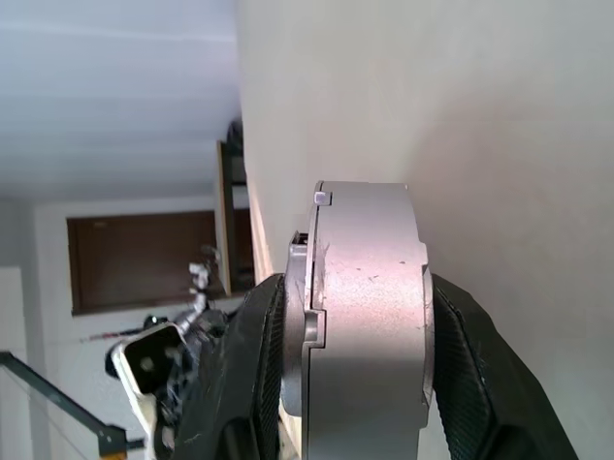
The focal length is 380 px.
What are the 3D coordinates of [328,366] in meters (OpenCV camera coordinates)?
(0.004, 0.028, 0.077)

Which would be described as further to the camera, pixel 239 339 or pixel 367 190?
pixel 367 190

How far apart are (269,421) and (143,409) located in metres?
0.218

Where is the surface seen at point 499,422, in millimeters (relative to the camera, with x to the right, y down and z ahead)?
(30, 30, 60)

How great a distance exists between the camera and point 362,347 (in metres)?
0.077

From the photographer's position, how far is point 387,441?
0.258 ft

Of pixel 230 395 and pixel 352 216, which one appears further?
pixel 352 216

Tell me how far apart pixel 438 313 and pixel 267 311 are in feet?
0.118

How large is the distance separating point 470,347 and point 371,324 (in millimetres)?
19

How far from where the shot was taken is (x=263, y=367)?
0.066m

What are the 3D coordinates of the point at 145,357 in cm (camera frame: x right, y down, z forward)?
(-11.1, 8.7, 25.7)

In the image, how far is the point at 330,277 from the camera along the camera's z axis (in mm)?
82

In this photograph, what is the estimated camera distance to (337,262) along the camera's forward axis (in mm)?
84

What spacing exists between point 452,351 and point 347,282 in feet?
0.079

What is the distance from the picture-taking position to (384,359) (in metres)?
0.076

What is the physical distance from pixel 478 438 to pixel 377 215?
4.9 cm

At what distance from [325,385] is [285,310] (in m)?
0.018

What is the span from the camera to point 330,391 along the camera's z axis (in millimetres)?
77

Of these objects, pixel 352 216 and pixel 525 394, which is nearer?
pixel 525 394

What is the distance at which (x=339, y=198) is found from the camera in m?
0.098

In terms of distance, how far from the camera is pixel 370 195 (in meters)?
0.100
